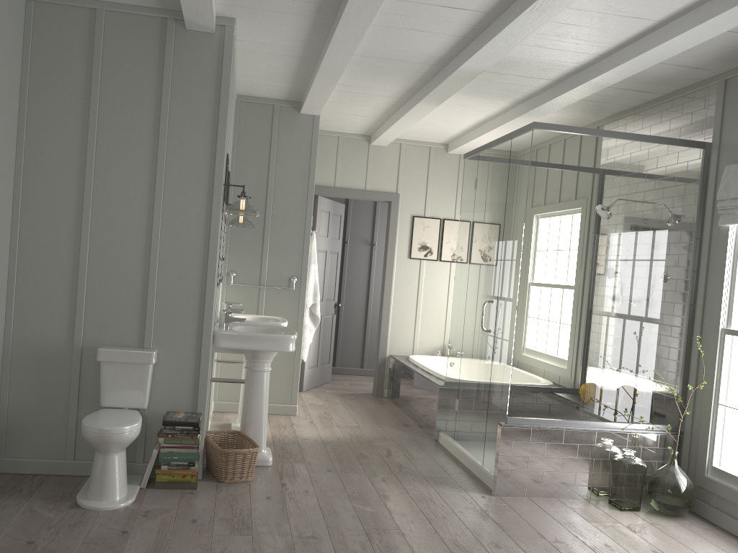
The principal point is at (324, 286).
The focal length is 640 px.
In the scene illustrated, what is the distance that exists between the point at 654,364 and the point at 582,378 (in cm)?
51

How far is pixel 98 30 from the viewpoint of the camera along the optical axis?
145 inches

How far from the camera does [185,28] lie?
3.76 m

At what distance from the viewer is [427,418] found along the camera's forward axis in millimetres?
5466

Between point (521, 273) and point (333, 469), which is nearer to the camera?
point (521, 273)

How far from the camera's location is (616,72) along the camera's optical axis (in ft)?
12.8

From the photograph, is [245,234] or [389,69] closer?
[389,69]

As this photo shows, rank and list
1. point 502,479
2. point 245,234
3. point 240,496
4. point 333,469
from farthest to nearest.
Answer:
1. point 245,234
2. point 333,469
3. point 502,479
4. point 240,496

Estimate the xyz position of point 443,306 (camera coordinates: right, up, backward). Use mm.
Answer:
(1298, -217, -6938)

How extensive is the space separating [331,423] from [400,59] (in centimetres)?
304

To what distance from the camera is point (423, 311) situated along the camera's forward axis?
6.91m

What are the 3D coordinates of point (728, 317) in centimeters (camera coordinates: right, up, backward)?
(248, -19, -391)

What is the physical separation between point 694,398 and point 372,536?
2346mm

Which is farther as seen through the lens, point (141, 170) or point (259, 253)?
point (259, 253)

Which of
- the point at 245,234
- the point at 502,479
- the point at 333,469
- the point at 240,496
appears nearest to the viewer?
the point at 240,496

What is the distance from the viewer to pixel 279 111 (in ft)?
18.4

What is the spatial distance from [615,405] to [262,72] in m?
3.43

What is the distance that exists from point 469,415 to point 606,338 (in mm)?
1122

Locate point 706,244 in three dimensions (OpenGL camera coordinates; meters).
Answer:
(2.44, 0.27, -4.06)

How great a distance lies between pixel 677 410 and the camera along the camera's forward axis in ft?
13.8

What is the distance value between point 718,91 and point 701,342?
1.61 metres

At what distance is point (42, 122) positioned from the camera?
367 cm

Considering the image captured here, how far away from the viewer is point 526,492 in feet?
13.2
